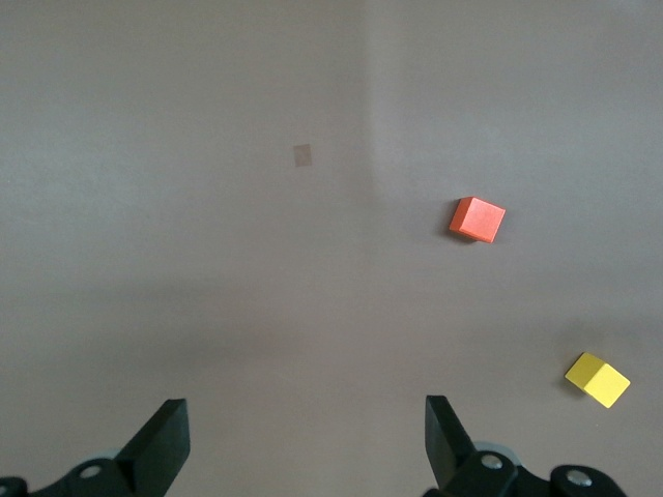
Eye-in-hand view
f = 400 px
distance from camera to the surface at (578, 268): 0.591 m
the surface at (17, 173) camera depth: 0.554 m
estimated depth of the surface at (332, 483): 0.614 m
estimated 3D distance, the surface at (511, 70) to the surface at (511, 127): 0.078 m
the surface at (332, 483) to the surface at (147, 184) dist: 0.521 m
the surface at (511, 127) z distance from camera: 0.567 m
